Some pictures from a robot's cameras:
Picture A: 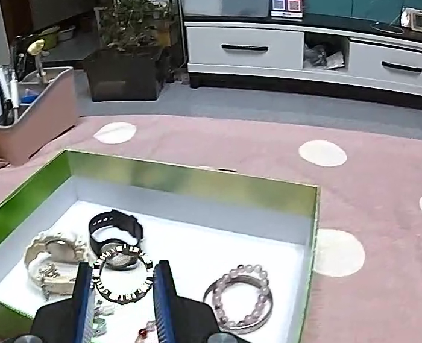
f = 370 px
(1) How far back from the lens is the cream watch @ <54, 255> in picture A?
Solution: Around 33.3cm.
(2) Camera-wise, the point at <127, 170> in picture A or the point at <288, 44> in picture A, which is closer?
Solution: The point at <127, 170> in picture A.
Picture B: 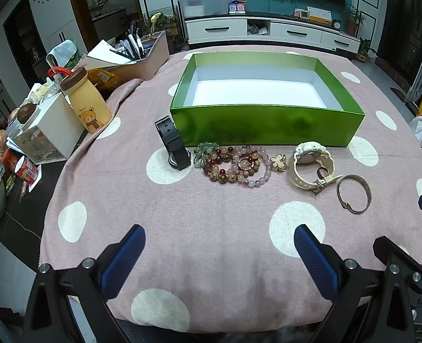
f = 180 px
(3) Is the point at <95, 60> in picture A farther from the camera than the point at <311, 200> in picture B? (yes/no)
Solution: Yes.
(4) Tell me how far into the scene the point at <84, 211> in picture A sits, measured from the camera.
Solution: Around 40.9cm.
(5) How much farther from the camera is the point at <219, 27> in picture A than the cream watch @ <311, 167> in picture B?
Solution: 153.2cm.
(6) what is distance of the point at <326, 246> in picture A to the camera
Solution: Around 36.8cm.
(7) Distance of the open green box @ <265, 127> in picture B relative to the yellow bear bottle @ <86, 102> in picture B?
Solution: Around 33.5cm.
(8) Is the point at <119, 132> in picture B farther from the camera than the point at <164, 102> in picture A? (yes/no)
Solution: No.
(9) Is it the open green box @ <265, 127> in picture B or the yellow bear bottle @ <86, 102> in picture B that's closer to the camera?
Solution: The open green box.
